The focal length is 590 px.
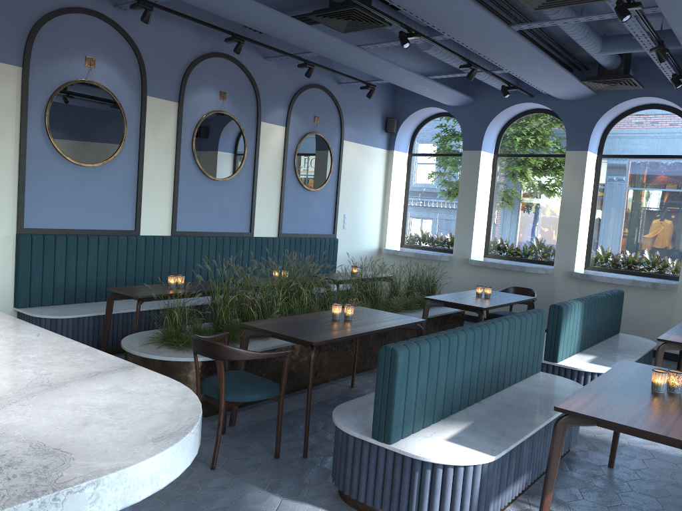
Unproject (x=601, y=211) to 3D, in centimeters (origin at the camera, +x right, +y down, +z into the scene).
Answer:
(378, -63, 857)

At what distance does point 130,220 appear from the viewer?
6.45m

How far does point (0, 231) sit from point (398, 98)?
21.9ft

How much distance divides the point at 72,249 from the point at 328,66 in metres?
4.68

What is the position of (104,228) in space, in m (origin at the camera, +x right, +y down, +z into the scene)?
(-2.49, -0.28, 6.22)

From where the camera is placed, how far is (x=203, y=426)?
13.9ft

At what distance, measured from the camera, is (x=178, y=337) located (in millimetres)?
4524

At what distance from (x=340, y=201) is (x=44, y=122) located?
4.65 metres

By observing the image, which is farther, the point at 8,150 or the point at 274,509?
the point at 8,150

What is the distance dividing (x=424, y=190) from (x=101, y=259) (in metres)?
5.90

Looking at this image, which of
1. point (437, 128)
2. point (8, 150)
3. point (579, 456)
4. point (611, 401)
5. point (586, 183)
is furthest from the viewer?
point (437, 128)

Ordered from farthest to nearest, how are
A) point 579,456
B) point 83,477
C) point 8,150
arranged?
point 8,150
point 579,456
point 83,477

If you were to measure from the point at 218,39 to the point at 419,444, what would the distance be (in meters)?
5.74

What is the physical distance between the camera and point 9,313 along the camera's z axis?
556cm

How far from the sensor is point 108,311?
530 centimetres

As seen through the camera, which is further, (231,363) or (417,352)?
(231,363)

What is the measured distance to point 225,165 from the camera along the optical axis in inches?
291

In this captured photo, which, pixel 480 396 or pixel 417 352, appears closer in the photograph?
pixel 417 352

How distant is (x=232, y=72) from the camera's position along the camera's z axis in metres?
7.33

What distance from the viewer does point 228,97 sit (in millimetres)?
7334

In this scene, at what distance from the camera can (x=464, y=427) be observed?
3333 millimetres

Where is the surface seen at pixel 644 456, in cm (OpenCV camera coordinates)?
(221, 147, 430)

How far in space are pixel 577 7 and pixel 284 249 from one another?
464 cm
